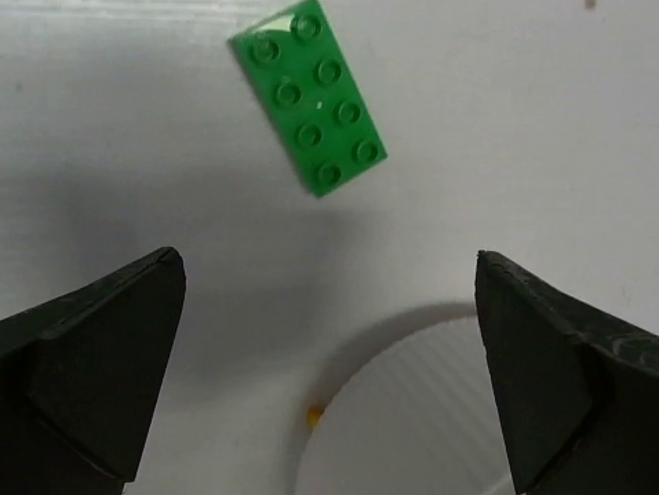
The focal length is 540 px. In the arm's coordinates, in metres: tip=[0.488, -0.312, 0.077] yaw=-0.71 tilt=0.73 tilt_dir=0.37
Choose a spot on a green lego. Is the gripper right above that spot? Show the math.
Green lego: pixel (310, 95)
Spot straight below the gripper: (271, 210)
Offset right in the picture: about 0.012 m
Offset up in the picture: about 0.043 m
Picture right, in the arm's axes = (cos(yaw), sin(yaw)) = (cos(-0.71), sin(-0.71)) = (0.758, -0.652)
Picture up, in the arm's axes = (-sin(yaw), cos(yaw)) = (0.652, 0.758)
Move = offset right * picture right + offset up * picture up = 0.012 * (0.758, -0.652) + 0.043 * (0.652, 0.758) = (0.037, 0.025) m
Goal = tip + move = (0.488, -0.312) + (0.037, 0.025) = (0.525, -0.287) m
Length of the move = sqrt(0.037^2 + 0.025^2) = 0.045 m
Lined up (within 0.02 m)? 0.045 >= 0.02, so no
